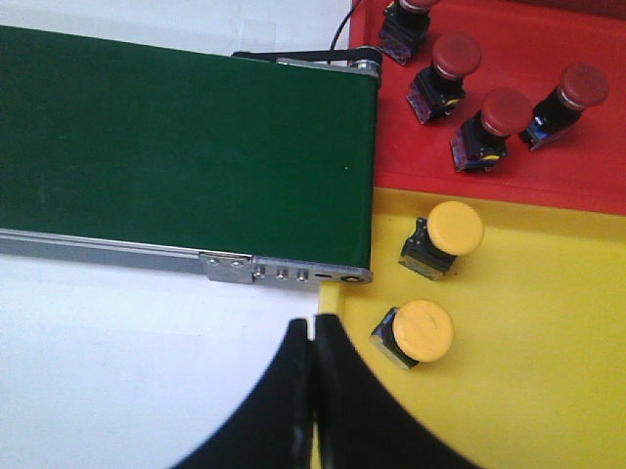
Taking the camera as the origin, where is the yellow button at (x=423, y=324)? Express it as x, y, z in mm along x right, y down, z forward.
70, 63, 297
